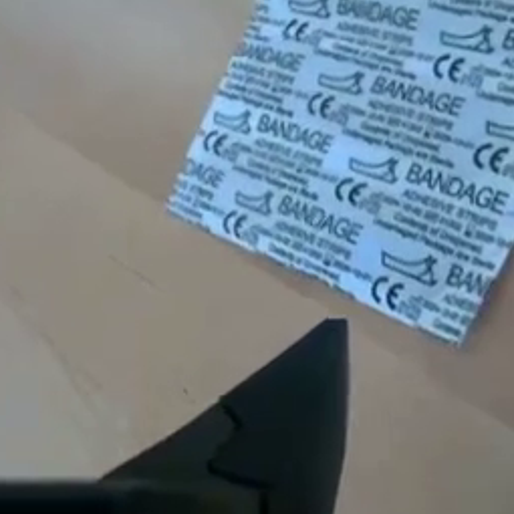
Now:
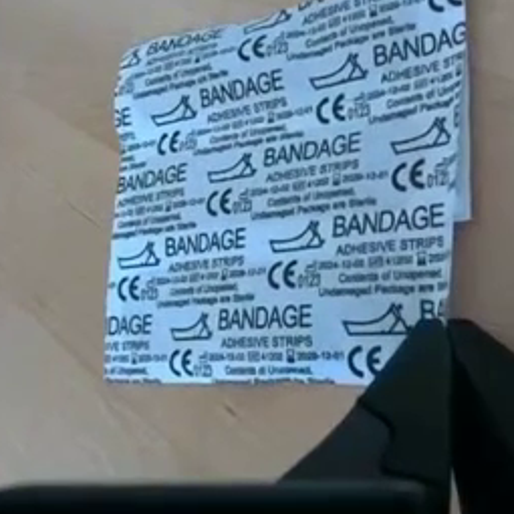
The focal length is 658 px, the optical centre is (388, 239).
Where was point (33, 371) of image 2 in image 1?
[4, 354]
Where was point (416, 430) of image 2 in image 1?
on the gripper
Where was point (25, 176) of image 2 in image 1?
[7, 178]
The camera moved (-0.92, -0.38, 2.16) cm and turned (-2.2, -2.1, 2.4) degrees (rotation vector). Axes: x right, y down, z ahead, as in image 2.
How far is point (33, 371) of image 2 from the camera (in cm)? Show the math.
Same point in image 1: (4, 354)
Lens distortion: small
Without the rotation = (4, 354) rotated by (2.2, 2.1, -2.4) degrees = (42, 341)
Disparity in y = 341 - 371 = -30 px
Pixels from centre = 341 - 239 = 102 px
Depth = (focal length · move down - pixels from centre · move ahead) / disparity = (658 · (-0.38) - 102 · 2.16) / (-30) = (-250.04 - 220.32) / (-30) = -470.36 / (-30) = 15.7 cm
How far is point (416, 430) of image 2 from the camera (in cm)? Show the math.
Same point in image 1: it moves with the camera, so can't triangulate
Depth ≈ 6.8 cm
